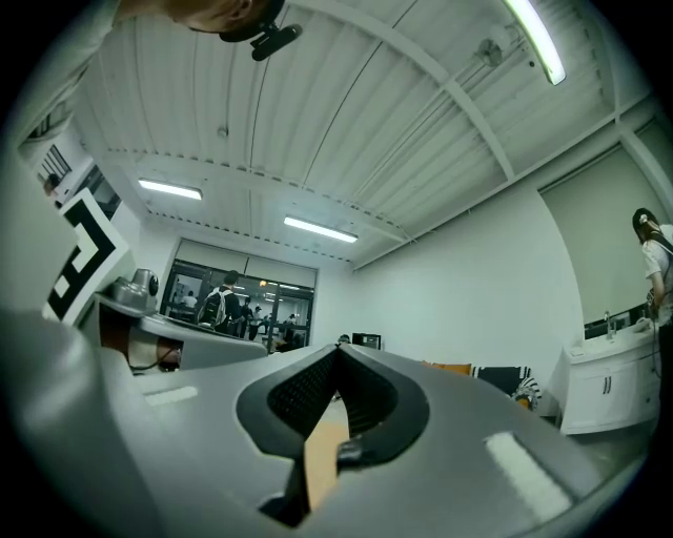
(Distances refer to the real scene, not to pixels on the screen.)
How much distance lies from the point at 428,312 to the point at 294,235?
2.711m

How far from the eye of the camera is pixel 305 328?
3452 millimetres

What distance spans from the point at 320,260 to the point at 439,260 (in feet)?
8.489

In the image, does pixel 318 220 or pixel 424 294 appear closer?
pixel 424 294

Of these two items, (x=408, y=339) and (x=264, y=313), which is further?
(x=264, y=313)

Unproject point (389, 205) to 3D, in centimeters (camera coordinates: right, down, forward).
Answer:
(70.8, -83.9, 209.5)

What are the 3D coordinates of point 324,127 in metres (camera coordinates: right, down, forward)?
(-0.136, -1.268, 1.189)

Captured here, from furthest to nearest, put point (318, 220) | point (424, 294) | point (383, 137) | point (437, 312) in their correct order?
point (318, 220) > point (424, 294) > point (437, 312) > point (383, 137)

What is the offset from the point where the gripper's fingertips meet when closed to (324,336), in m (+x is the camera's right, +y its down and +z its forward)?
(-0.320, 1.543, 3.232)

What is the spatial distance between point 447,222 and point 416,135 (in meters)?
1.366

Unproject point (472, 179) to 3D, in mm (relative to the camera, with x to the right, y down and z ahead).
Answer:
(1608, -1037, 1435)

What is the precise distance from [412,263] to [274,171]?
243.4 cm

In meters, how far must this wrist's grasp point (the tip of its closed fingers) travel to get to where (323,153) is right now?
1.827

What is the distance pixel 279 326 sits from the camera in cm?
325.3

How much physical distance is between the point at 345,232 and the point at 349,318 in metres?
2.249

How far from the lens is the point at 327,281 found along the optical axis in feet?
12.330

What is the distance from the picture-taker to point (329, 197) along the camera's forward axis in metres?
2.052

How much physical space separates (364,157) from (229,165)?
63.27 inches

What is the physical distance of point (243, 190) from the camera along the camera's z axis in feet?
6.434

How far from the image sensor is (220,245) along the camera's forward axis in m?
2.996

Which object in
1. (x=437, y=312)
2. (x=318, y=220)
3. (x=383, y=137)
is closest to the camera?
(x=383, y=137)

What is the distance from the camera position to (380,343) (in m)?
2.633

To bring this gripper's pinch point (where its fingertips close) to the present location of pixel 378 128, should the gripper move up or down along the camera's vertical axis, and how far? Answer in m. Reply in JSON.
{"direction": "up", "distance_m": 1.297}

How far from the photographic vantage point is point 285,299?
3.466 meters

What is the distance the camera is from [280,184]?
5.905 feet

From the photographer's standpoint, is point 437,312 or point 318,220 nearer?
point 437,312

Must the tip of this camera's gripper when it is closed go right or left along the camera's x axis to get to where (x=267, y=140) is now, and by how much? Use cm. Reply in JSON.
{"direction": "left", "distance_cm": 72.0}
